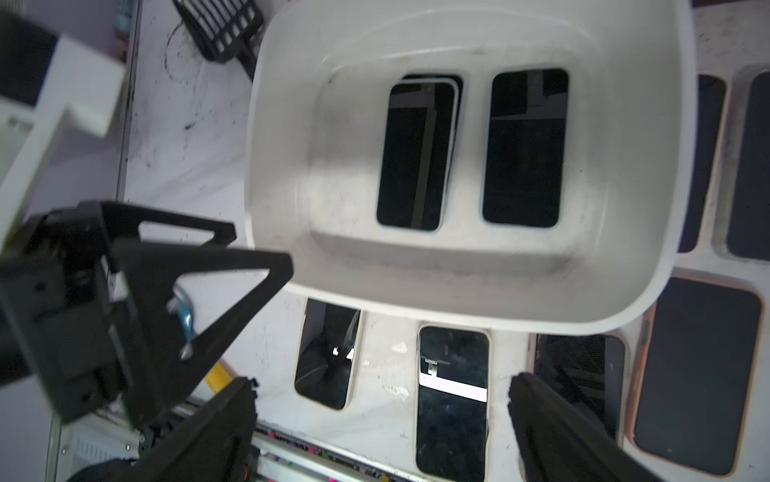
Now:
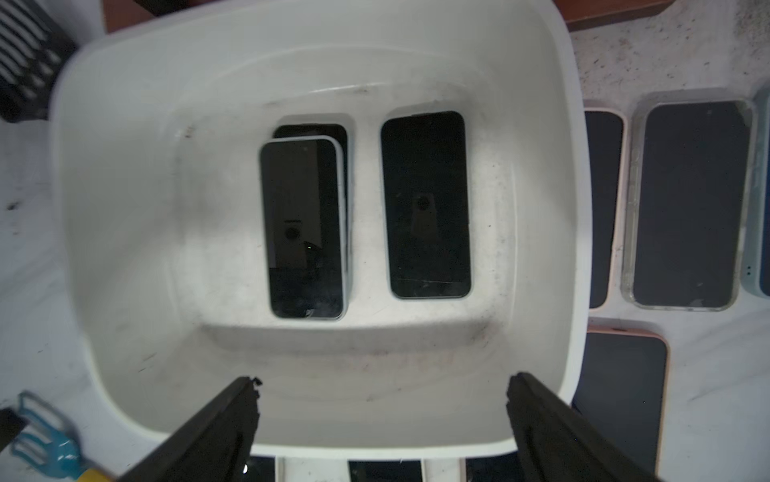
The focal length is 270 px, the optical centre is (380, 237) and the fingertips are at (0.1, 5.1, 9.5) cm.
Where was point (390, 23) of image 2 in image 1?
out of view
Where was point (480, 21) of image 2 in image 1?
out of view
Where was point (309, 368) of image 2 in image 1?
[398, 274]
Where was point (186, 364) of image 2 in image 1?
[299, 254]
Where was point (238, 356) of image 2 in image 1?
[337, 260]
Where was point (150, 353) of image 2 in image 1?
[279, 235]
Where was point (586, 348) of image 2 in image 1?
[668, 287]
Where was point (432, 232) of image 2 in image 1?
[526, 171]
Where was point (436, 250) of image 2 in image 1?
[528, 188]
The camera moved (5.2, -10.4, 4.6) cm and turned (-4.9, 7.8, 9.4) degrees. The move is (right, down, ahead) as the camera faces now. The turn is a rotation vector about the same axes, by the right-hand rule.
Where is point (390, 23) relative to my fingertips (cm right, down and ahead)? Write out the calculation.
Same point in image 1: out of view, so can't triangulate
Depth by eye ≈ 18.9 cm
Right of the camera ≈ 0.7 cm
Down from the camera ≈ -14.0 cm
Offset = (right, down, depth) − fingertips = (0.7, -14.0, 18.9) − (0.1, 5.1, 9.5) = (0.6, -19.1, 9.4) cm
Would closing now pinch that exact spot? no
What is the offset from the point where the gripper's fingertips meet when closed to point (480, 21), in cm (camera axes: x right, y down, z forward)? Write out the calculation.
Same point in image 1: out of view, so can't triangulate
Depth by eye ≈ 17.5 cm
Right of the camera ≈ 6.5 cm
Down from the camera ≈ -13.1 cm
Offset = (right, down, depth) − fingertips = (6.5, -13.1, 17.5) − (0.1, 5.1, 9.5) = (6.4, -18.2, 8.0) cm
Would closing now pinch that exact spot? no
